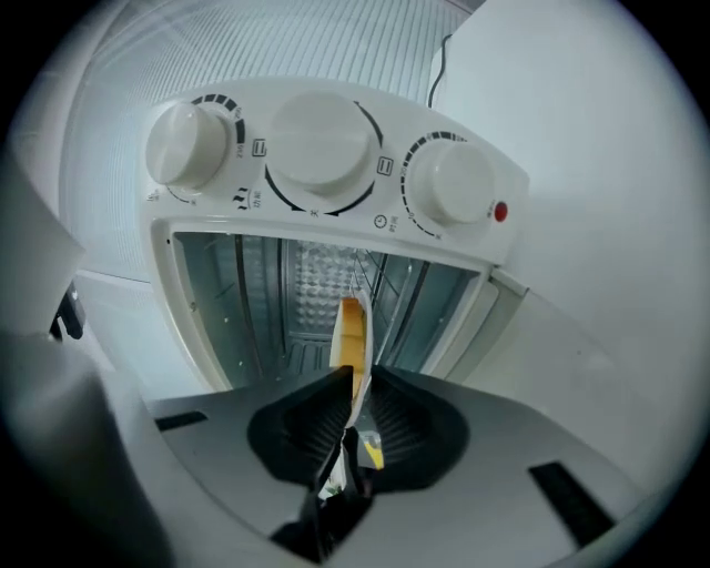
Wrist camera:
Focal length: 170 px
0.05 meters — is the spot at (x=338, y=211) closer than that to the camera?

no

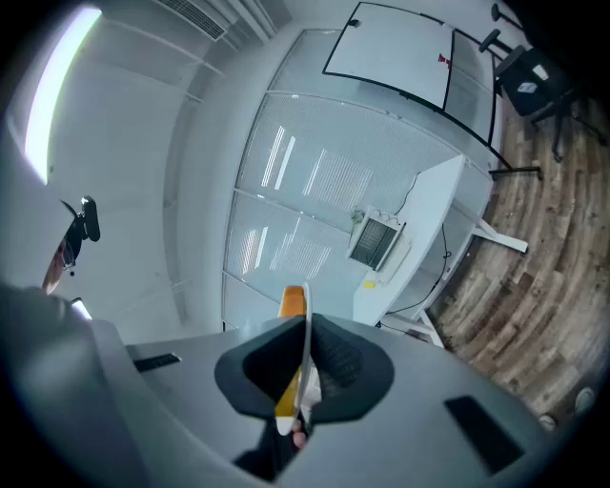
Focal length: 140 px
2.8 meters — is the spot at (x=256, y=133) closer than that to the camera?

yes

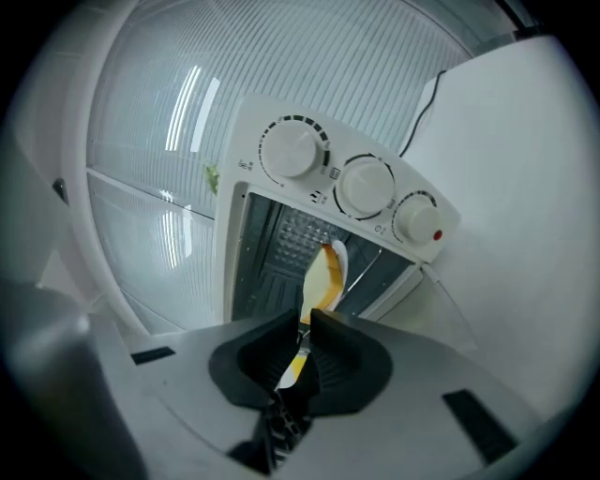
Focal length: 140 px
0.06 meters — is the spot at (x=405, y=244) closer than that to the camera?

no

